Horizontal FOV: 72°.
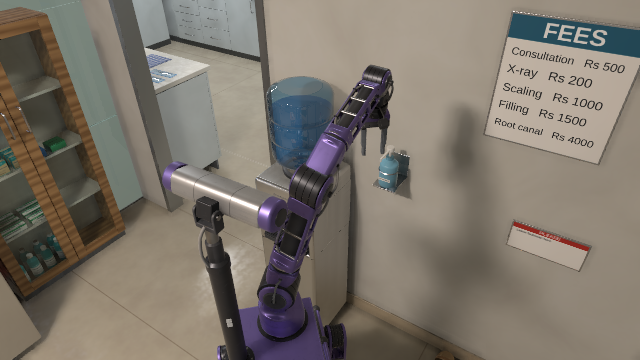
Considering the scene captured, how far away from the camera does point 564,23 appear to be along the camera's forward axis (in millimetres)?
1266

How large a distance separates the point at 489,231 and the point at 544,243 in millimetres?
204

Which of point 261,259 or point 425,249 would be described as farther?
point 261,259

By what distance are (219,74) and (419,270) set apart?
4.08 m

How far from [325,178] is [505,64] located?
790 millimetres

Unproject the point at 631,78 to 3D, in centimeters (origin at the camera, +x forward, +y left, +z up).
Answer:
(124.2, -88.2, 28.7)

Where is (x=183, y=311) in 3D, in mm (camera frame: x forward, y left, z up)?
(2533, 788, -759)

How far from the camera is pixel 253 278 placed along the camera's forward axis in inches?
107.36

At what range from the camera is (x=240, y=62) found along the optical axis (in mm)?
5709

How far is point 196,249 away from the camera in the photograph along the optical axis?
2.94 meters

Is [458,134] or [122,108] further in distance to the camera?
[122,108]

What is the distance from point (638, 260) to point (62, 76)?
2.73 meters

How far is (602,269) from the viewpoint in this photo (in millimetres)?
1588

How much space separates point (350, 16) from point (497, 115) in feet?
2.12

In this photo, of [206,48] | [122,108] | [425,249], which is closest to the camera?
[425,249]

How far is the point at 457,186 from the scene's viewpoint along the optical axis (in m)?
1.76

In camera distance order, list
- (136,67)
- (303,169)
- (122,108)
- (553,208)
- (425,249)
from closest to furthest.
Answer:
(303,169) < (553,208) < (425,249) < (136,67) < (122,108)

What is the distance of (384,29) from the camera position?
1593mm

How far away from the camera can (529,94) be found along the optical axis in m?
1.42

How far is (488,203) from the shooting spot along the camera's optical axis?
1715 millimetres

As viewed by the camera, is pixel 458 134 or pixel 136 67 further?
pixel 136 67

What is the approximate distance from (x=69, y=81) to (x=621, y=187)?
2584 mm

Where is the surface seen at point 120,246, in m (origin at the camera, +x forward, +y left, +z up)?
(2.975, 1.353, -0.451)
